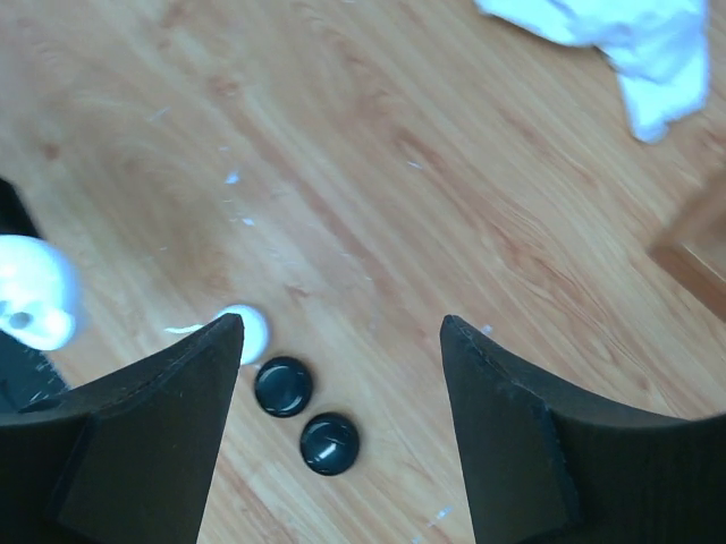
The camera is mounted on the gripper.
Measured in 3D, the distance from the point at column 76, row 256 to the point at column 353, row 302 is 25 centimetres.
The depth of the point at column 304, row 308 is 37 centimetres.
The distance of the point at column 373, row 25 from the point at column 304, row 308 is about 26 centimetres.
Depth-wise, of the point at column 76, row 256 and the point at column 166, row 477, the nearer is the point at column 166, row 477.
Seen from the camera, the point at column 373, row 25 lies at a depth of 39 centimetres.
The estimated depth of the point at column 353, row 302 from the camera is 37 centimetres.
